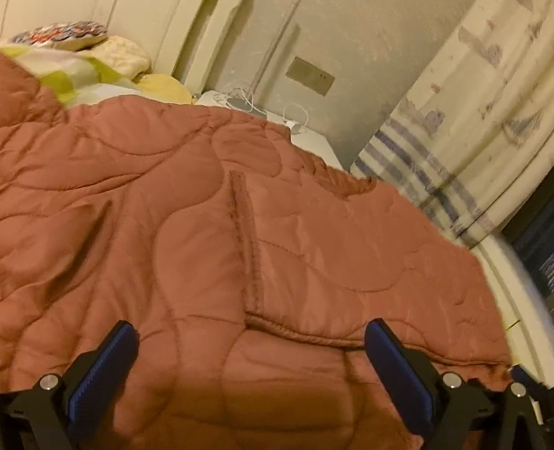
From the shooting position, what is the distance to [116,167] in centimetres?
15.5

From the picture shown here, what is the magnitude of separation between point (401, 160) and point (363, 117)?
340 mm

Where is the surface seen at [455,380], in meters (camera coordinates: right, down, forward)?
(0.059, 0.048, 0.065)

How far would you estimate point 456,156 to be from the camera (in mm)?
651

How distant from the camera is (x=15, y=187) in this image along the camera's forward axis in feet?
0.33

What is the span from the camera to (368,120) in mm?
1076

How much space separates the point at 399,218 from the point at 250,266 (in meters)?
0.25

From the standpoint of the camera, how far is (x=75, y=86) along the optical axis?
244 millimetres

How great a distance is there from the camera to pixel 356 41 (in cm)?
86.3

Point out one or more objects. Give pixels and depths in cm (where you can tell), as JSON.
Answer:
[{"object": "quilted jacket", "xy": [206, 229], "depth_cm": 16.3}, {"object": "headboard", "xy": [108, 0]}]

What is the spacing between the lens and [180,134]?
0.22 metres

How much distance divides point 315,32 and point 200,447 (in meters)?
1.12

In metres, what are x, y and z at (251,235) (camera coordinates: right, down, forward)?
(-0.016, 0.007, 0.173)

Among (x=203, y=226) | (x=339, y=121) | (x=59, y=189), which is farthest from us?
(x=339, y=121)

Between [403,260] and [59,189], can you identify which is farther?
[403,260]

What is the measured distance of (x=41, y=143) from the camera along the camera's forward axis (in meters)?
0.12

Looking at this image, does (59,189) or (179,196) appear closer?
(59,189)

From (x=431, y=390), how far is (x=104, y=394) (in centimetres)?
10.5
